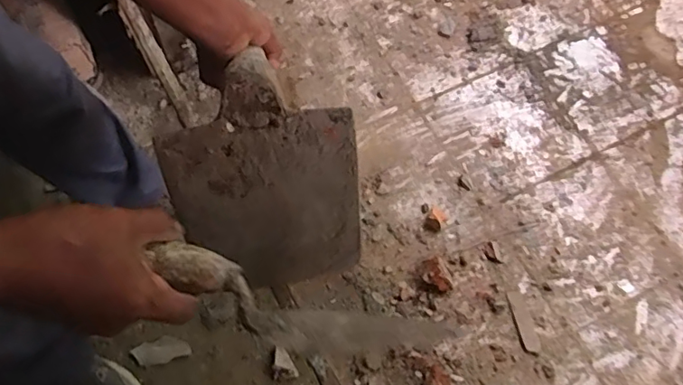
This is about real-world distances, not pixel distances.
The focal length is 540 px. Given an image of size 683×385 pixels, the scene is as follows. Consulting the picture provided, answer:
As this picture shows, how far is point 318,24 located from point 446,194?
21.03 inches

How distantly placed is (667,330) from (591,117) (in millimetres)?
483

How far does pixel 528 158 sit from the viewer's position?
3.912 ft

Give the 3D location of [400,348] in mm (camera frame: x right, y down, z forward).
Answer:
(108, 283, 982)

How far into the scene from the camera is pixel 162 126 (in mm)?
1169

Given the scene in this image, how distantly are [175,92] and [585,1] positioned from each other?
1139 mm

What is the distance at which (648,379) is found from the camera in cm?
100.1

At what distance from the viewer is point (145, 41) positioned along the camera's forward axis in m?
0.71

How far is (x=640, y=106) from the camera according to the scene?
1.24 meters

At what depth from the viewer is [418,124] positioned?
122.4 centimetres

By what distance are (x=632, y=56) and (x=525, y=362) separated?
799 millimetres

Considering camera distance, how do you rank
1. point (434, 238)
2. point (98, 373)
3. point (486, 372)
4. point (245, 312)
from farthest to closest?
point (434, 238)
point (486, 372)
point (98, 373)
point (245, 312)

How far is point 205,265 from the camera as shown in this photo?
1.242 ft

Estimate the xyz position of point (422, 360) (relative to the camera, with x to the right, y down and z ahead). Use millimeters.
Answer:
(148, 306, 987)

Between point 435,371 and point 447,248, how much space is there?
0.24 metres

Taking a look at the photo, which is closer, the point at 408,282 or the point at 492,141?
the point at 408,282

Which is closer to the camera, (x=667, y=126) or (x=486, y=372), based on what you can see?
(x=486, y=372)

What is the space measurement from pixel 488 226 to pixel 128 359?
735 mm

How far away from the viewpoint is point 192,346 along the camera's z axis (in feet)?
3.21

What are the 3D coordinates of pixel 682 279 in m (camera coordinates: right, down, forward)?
(0.681, 0.174, 1.079)

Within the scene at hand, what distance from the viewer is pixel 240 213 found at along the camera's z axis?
498mm

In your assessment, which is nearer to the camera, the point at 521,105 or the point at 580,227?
the point at 580,227

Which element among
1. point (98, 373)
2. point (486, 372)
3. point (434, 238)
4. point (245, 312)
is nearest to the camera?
point (245, 312)
